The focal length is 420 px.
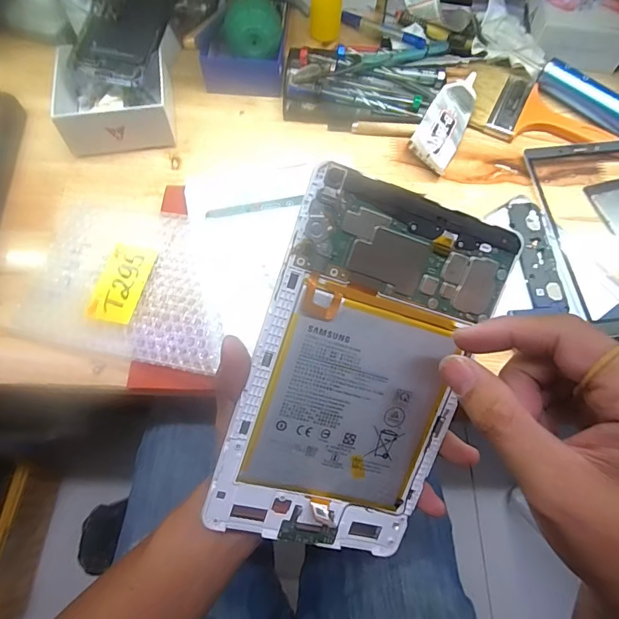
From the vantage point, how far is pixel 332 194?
8.05 inches

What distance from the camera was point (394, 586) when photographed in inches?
15.46

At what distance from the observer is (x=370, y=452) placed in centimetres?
23.9

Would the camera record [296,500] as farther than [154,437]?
No

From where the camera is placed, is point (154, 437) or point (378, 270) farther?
point (154, 437)

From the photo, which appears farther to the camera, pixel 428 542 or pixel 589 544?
pixel 428 542

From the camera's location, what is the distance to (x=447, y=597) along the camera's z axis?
39.8 cm

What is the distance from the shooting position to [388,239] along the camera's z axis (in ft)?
0.703

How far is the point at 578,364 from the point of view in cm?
16.4

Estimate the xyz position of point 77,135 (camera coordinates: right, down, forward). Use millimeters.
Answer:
(-217, -163, 394)

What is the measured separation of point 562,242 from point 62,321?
0.448 metres

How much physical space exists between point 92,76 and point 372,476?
0.431 m

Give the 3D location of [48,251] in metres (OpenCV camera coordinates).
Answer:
(-0.230, -0.051, 0.370)

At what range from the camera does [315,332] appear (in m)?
0.218

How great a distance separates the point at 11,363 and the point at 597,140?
58.3 centimetres

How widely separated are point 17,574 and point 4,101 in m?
0.864

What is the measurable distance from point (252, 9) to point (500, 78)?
0.273m

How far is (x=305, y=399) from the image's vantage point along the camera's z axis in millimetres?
226

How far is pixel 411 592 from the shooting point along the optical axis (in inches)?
15.33

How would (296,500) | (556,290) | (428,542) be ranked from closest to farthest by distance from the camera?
(296,500) < (556,290) < (428,542)

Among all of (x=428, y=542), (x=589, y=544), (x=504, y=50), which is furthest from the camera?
(x=504, y=50)

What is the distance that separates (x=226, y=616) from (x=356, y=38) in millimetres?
640

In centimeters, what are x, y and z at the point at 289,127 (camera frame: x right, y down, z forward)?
(-2.0, -19.1, 44.0)
